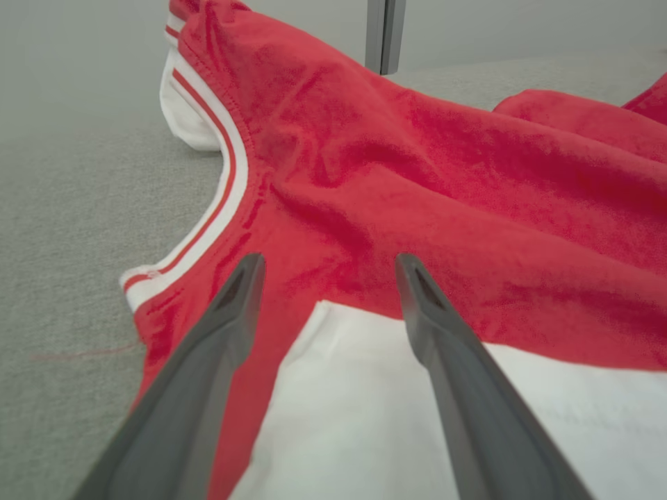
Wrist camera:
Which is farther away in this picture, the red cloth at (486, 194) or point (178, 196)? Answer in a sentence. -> Between the red cloth at (486, 194) and point (178, 196), the one lying at greater depth is point (178, 196).
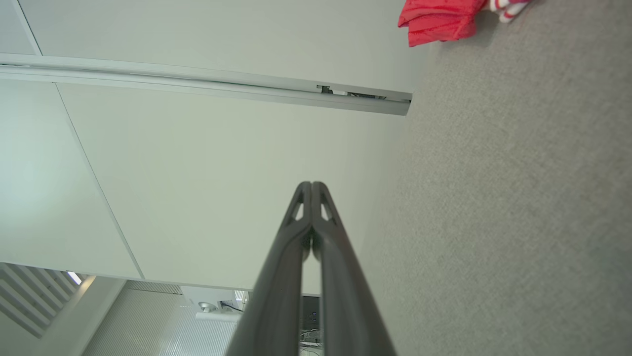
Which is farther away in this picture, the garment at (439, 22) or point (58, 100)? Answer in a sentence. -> Between the garment at (439, 22) and point (58, 100), the one lying at greater depth is point (58, 100).
